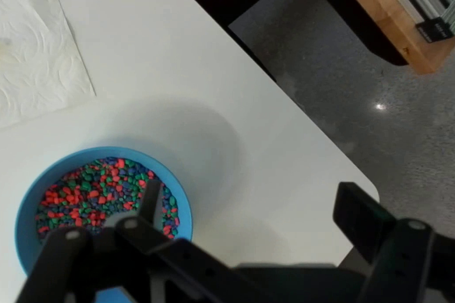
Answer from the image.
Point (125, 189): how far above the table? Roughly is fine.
~37 mm.
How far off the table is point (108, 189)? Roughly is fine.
~35 mm.
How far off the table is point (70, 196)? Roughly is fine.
~37 mm.
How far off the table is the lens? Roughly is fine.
~390 mm.
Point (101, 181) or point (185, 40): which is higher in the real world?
Point (101, 181).
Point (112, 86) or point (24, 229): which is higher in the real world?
Point (24, 229).
